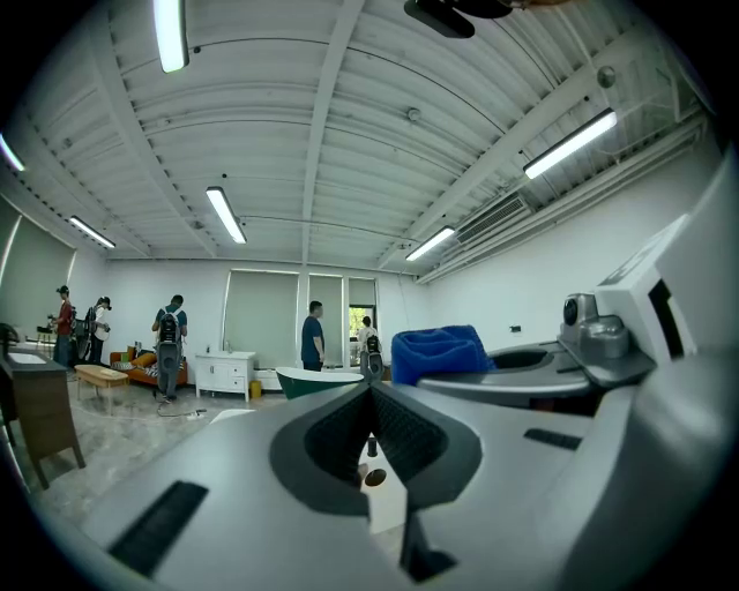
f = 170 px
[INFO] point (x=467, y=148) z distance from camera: 1.39 m
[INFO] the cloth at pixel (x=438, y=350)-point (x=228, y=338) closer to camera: the cloth at pixel (x=438, y=350)
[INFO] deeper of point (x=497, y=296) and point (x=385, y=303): point (x=385, y=303)
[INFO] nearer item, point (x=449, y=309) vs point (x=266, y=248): point (x=266, y=248)
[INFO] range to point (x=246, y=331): 3.12 m
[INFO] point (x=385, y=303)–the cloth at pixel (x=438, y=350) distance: 4.19 m
